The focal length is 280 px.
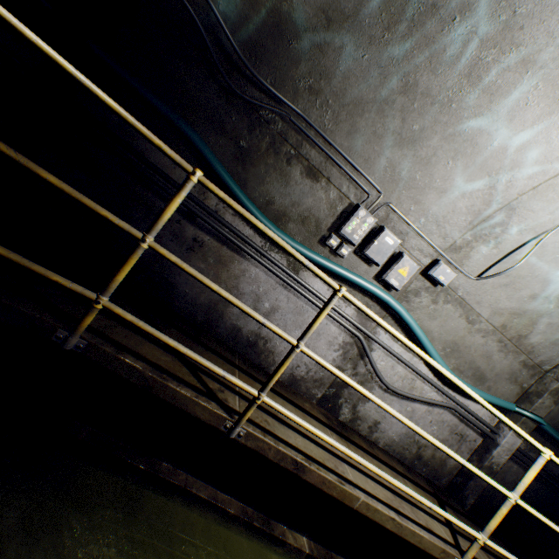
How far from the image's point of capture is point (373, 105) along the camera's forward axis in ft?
9.17

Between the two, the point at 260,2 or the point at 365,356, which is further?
the point at 365,356

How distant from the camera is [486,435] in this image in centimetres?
399

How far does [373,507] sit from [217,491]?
4.25ft

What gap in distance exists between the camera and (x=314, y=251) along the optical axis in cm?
337

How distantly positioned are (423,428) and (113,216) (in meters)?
4.53

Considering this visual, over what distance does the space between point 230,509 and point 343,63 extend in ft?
13.3

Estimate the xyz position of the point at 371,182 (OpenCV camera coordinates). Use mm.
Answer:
(1028, -1087, 3119)

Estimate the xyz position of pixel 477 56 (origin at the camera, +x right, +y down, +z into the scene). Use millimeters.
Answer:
(1663, -1876, 2350)

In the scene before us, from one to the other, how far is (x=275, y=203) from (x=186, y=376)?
2023mm

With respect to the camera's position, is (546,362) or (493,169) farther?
(546,362)

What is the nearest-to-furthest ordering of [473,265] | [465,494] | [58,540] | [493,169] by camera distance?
1. [58,540]
2. [493,169]
3. [473,265]
4. [465,494]

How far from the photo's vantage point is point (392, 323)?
3.65 m

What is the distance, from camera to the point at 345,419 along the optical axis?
148 inches

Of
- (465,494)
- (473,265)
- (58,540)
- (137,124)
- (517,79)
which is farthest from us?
(465,494)

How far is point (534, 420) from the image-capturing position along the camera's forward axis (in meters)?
3.83

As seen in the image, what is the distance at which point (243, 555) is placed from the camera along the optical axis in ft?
7.14

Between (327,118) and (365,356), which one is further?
(365,356)

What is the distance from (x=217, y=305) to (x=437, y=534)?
310 centimetres

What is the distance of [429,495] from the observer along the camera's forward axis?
345 cm

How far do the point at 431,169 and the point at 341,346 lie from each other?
2.30 metres

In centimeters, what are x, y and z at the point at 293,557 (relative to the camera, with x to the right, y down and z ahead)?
(12, 237, 238)

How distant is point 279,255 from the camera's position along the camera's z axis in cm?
330
